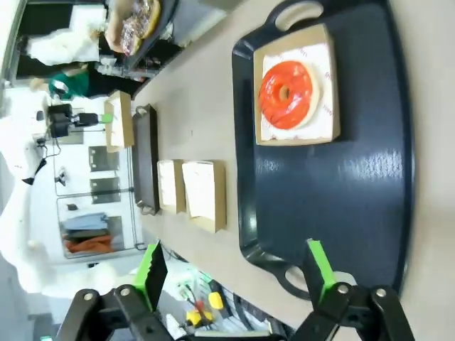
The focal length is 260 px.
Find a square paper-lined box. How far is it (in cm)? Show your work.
Location: (204, 177)
Opposite edges: (203, 161), (205, 229)
Size in the image = sqrt((205 - 203)**2 + (229 - 161)**2) = 68 px
Actual size ~ 14.8 cm
Depth = focal length * actual size / size in the image = 260 * 14.8 / 68 = 56.6 cm
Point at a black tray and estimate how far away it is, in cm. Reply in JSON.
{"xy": [342, 193], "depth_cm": 29.4}
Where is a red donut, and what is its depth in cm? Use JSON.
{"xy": [289, 91], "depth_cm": 30.9}
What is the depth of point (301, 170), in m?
0.347
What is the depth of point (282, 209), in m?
0.382
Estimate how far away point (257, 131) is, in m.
0.367
